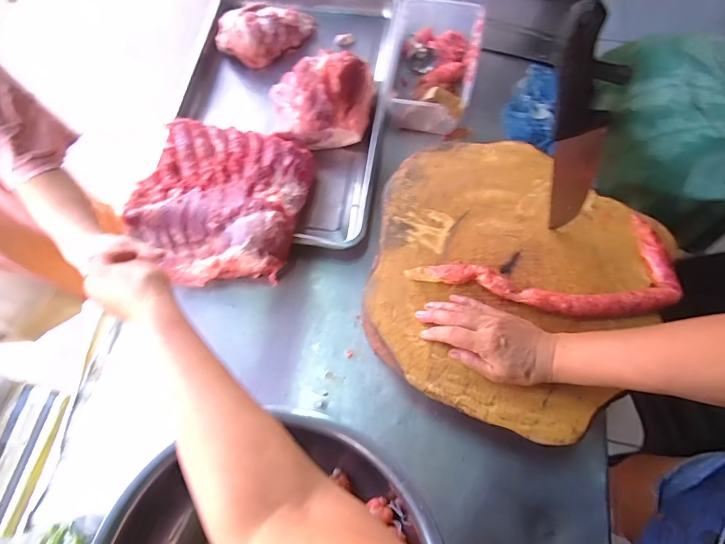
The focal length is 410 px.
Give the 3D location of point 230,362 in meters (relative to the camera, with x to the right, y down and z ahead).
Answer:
(-0.203, 0.137, 0.611)

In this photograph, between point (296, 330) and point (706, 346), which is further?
point (296, 330)

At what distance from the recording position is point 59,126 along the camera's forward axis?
1.894ft

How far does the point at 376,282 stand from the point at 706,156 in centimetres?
77.9

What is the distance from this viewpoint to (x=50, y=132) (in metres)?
0.565

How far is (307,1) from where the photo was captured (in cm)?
86.8

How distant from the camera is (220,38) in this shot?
0.781 meters

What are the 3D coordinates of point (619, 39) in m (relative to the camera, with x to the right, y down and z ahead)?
(1.100, -1.005, 1.857)

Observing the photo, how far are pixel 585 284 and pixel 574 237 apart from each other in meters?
0.073

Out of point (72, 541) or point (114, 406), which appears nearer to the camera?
point (72, 541)

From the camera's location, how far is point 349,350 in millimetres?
634

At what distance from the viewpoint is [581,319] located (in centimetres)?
54.6

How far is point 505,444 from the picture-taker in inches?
22.95

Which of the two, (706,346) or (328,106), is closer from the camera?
(706,346)

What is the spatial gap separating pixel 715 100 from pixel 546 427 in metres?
0.838

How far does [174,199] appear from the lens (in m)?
0.624

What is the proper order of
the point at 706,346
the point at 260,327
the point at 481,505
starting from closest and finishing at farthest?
1. the point at 706,346
2. the point at 481,505
3. the point at 260,327

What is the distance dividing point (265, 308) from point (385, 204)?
251 millimetres

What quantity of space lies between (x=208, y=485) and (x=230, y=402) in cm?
5.8

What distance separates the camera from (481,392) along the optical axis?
0.516m

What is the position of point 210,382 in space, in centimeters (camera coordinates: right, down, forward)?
(-12.1, 8.8, 31.7)

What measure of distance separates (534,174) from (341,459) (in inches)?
19.57

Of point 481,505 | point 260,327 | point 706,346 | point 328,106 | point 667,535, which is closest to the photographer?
point 706,346
